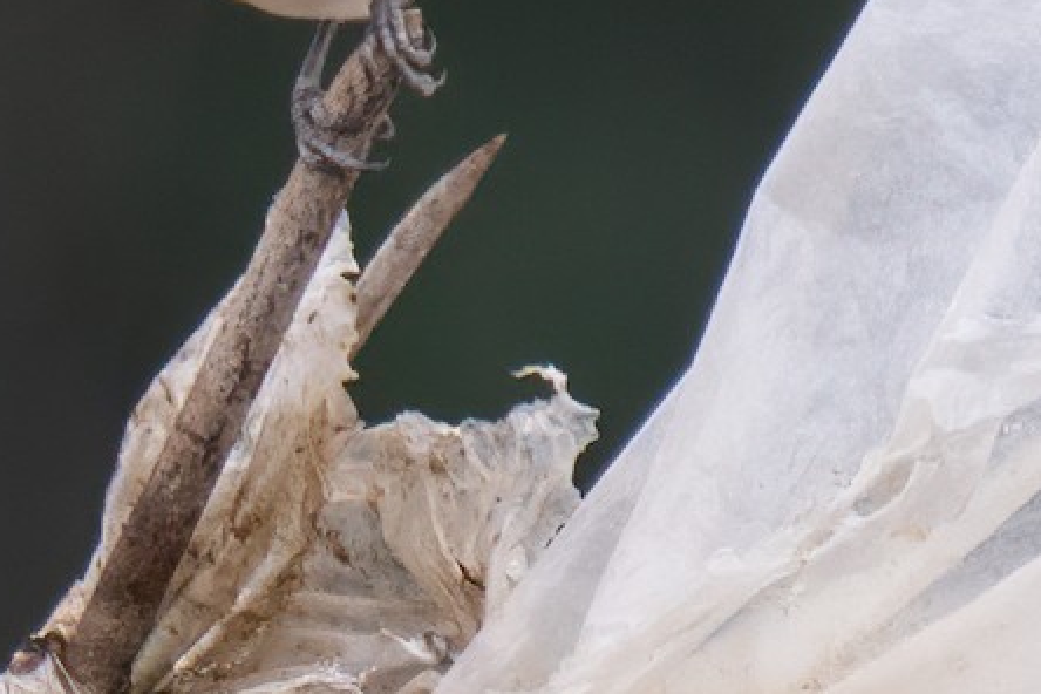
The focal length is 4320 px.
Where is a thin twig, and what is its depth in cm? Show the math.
Position in the image: (223, 385)
Edge pixels: (87, 690), (413, 15)
Size in the image = √((413 − 87)² + (690 − 15)²) = 750 px
True size ≈ 10.0 cm
Depth = focal length × true size / size in the image = 4320 × 10.0 / 750 = 57.6 cm
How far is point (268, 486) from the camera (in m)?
0.581
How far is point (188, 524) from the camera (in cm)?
57.6
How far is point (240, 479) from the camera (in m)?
0.580
